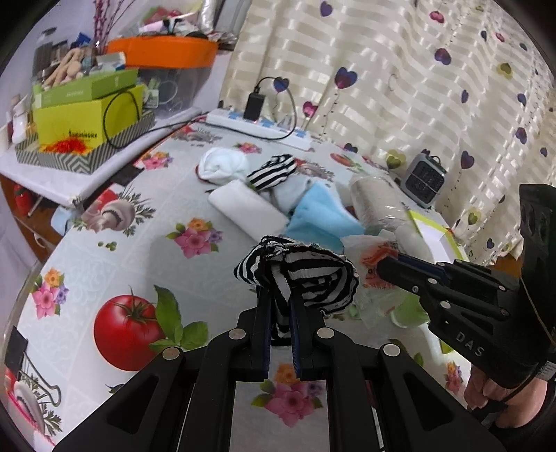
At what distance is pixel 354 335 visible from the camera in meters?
0.19

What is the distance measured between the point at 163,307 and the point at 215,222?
116mm

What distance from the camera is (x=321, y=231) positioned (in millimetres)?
223

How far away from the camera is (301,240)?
22.7 cm

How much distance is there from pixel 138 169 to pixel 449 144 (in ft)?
2.79

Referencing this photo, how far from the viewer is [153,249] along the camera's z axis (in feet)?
0.62

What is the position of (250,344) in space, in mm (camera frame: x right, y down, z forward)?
(-10, 42, 75)

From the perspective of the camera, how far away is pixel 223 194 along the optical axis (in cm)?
24.5

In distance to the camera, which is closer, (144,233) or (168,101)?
(144,233)

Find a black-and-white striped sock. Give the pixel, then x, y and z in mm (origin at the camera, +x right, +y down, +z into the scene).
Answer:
(306, 275), at (15, 20, 111)

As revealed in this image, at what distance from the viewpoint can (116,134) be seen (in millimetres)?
255

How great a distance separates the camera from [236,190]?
0.824 feet

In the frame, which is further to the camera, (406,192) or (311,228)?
(406,192)

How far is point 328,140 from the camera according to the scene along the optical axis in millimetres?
588

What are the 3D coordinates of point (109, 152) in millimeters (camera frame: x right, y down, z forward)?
(-280, -139, 254)

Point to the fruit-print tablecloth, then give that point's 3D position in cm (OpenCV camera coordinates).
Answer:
(115,250), at (-16.3, 1.5, 17.0)

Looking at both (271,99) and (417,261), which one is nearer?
(417,261)

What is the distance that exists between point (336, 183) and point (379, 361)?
1.245 ft

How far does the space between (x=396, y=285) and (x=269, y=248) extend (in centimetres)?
10.3
